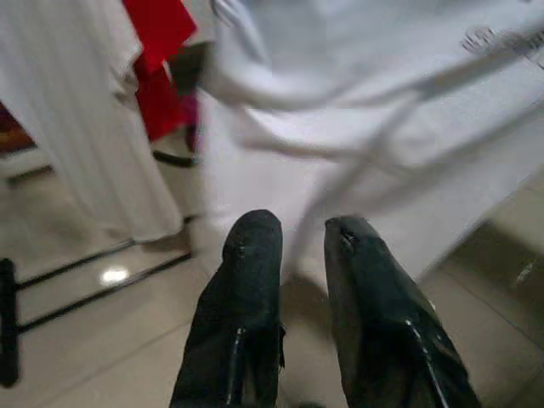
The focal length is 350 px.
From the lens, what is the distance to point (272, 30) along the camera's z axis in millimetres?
249

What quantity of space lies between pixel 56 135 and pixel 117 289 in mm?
395

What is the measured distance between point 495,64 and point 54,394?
94.2cm

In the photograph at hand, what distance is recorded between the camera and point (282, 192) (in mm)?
293

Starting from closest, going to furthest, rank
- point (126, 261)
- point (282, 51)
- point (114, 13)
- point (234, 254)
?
1. point (234, 254)
2. point (282, 51)
3. point (114, 13)
4. point (126, 261)

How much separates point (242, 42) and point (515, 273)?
1.030 metres

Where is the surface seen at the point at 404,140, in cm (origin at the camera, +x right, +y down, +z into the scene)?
(11.5, -5.7, 29.8)

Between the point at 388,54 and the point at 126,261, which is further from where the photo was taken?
the point at 126,261

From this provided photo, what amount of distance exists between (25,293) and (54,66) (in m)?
0.580

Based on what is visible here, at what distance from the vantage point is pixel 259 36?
0.249 metres

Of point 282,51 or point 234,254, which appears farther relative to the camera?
point 282,51

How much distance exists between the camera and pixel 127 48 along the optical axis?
512 mm

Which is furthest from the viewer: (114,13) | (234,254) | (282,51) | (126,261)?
(126,261)

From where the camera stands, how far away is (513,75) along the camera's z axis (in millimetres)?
264

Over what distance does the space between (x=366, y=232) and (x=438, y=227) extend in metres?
0.320

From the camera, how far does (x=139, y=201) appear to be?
2.554 ft

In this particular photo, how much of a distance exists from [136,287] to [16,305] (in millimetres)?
278

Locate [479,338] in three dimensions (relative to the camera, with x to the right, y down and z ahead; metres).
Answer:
(0.504, 0.323, 0.828)

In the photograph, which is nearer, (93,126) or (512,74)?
(512,74)

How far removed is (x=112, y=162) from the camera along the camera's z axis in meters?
0.703

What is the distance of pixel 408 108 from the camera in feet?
0.928

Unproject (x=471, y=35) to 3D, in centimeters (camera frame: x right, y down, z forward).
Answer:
(14.6, -12.5, 24.8)

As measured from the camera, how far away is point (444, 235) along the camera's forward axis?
36.5cm
